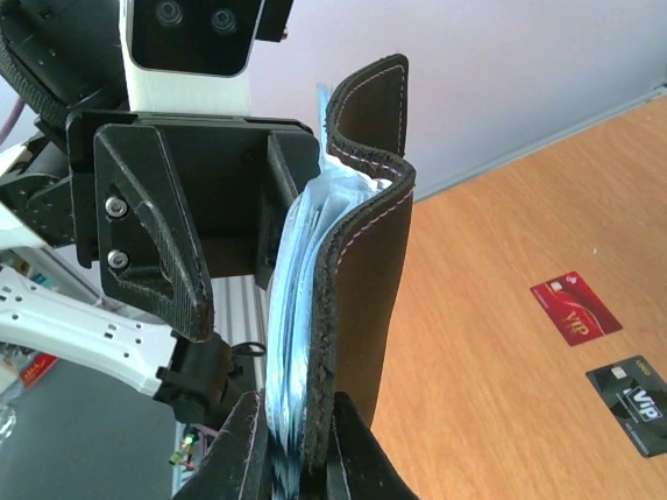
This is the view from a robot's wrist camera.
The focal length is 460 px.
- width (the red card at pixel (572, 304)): 5.4 cm
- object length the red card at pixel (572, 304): 7.9 cm
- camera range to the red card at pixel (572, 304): 49.5 cm
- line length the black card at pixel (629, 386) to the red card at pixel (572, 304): 10.0 cm
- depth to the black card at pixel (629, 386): 42.2 cm
